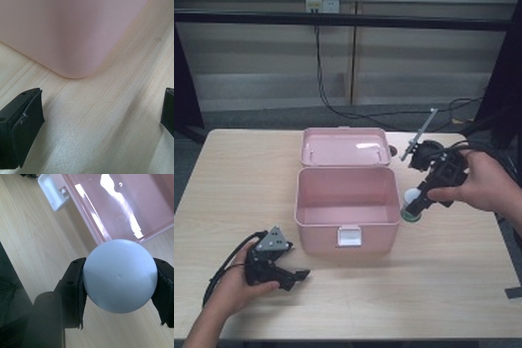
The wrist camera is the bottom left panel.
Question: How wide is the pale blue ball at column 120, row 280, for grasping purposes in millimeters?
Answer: I'd estimate 40 mm.

